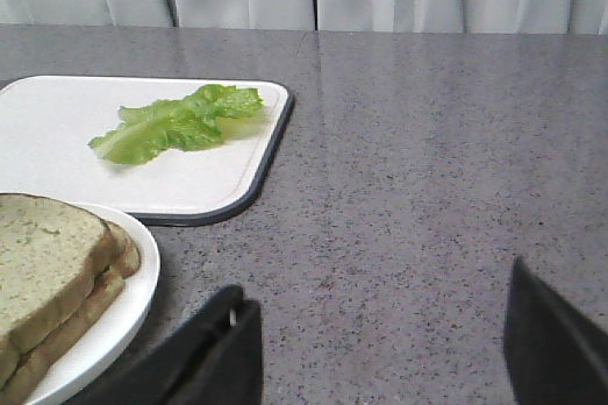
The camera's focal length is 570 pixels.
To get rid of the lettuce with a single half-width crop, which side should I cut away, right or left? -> left
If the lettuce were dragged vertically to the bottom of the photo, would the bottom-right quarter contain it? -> no
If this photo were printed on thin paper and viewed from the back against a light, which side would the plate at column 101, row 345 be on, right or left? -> right
